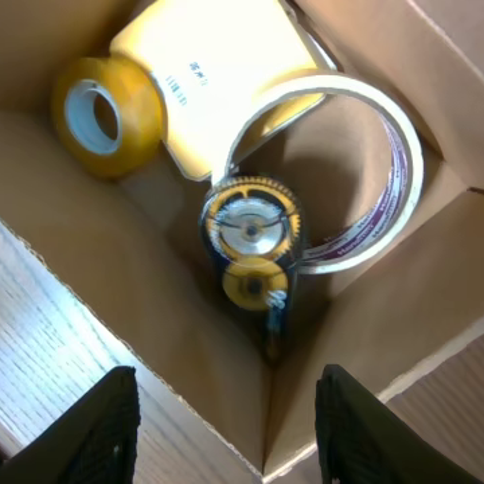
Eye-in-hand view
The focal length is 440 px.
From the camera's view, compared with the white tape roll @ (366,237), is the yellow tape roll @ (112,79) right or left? left
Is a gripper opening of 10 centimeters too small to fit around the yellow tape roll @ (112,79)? no
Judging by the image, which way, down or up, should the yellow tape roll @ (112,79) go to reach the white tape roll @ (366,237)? down
